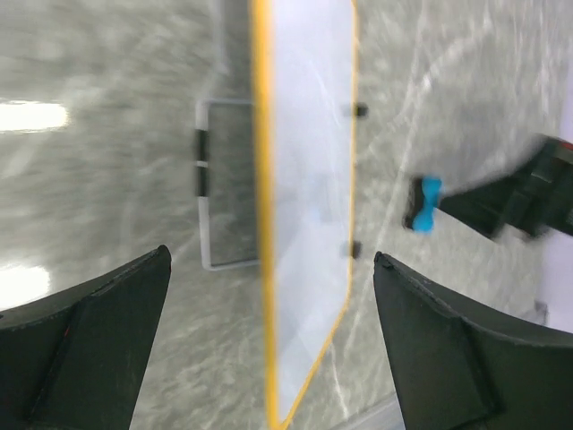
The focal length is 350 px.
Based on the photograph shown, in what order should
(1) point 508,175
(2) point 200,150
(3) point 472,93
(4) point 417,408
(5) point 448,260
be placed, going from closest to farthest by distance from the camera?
(4) point 417,408
(2) point 200,150
(1) point 508,175
(3) point 472,93
(5) point 448,260

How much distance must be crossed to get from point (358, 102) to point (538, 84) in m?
0.383

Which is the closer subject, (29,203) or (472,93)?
(29,203)

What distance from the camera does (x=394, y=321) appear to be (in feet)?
0.393

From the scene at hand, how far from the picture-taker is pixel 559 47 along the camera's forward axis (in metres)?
0.566

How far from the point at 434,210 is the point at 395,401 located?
0.292 metres

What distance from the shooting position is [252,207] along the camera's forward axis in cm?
33.8

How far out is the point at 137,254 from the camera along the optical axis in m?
0.291

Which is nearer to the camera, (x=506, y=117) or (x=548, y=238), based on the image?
(x=506, y=117)

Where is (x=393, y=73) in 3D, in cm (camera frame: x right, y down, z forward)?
(12.3, -16.3, 39.6)

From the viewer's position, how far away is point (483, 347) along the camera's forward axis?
0.066 meters

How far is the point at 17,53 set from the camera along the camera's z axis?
0.747 ft

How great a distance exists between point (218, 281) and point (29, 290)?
0.147m

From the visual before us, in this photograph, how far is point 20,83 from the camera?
0.758 ft

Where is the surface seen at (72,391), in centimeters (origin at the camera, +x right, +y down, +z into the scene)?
(-5.1, 4.2, 8.3)

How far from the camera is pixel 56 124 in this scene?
0.246m

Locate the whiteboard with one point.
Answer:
(309, 207)

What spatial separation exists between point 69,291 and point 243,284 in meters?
0.256
